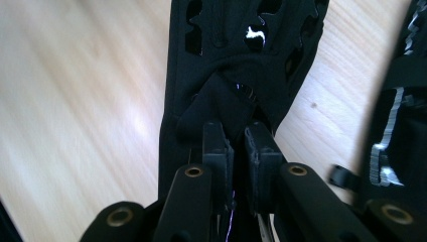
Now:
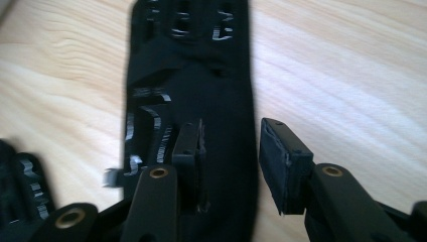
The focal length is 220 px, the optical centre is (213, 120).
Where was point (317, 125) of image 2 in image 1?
out of view
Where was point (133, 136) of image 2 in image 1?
[385, 146]
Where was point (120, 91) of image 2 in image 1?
[360, 84]
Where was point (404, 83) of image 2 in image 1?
out of view
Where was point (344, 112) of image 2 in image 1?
out of view
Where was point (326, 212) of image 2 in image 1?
on the gripper
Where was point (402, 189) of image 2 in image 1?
out of view
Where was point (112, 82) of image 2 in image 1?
[352, 69]
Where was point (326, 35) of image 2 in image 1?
out of view
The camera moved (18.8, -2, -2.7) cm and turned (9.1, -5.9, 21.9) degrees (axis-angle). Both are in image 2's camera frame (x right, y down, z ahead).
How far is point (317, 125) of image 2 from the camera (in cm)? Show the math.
Same point in image 1: out of view, so can't triangulate
Depth ≈ 14.0 cm
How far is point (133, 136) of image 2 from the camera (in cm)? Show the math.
Same point in image 1: (385, 146)
Lens distortion: small
Corrected for the turn = (385, 146) rotated by (-9.1, 5.9, -21.9) degrees = (430, 107)
Disparity in x = 430 - 133 = 297 px
Pixels from centre = 430 - 213 = 217 px
Depth = (focal length * move right - pixels from centre * move ahead) / disparity = (220 * 18.8 - 217 * (-2.7)) / 297 = (4136 - (-585.9)) / 297 = 4721.9 / 297 = 15.9 cm
